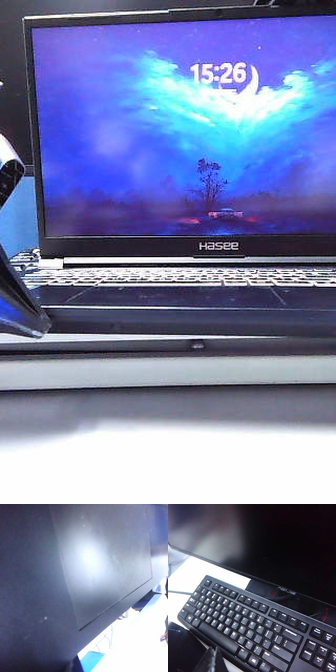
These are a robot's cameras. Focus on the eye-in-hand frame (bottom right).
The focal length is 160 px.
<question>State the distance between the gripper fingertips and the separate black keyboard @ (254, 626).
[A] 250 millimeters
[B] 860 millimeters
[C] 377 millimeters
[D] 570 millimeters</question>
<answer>A</answer>
